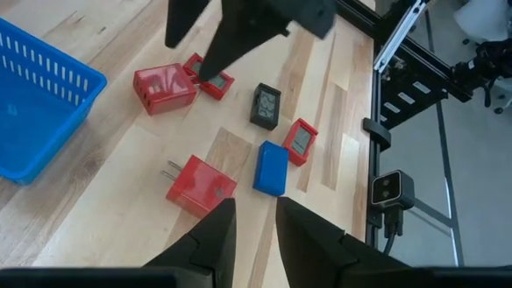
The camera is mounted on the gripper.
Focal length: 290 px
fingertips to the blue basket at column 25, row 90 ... 27.8 cm
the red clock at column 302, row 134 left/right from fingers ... Right by 8.5 cm
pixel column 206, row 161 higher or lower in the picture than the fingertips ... Higher
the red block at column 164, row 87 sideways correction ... Left by 8.6 cm
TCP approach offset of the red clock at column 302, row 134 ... 28.6 cm
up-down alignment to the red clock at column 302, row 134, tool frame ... Down by 4.5 cm
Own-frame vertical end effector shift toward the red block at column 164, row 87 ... Up
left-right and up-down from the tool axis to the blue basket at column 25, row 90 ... Left by 21.0 cm, then up by 2.6 cm
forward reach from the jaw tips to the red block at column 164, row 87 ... 21.9 cm
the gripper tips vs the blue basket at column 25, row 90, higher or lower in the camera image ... Lower
